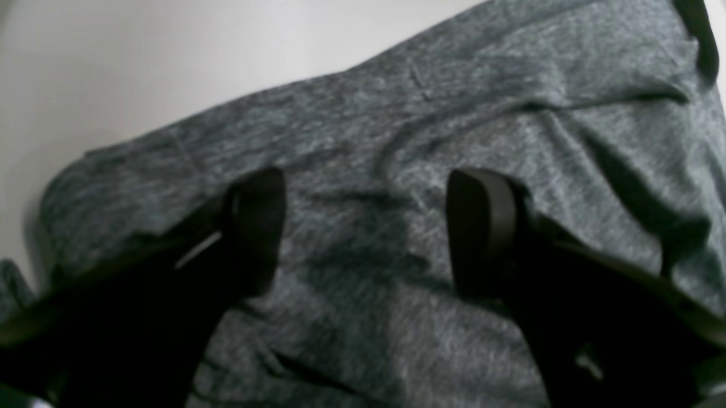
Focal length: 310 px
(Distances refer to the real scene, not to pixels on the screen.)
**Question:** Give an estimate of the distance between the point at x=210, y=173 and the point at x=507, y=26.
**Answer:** 158 millimeters

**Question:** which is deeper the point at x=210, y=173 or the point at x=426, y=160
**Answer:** the point at x=426, y=160

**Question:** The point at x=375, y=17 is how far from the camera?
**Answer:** 129 millimeters

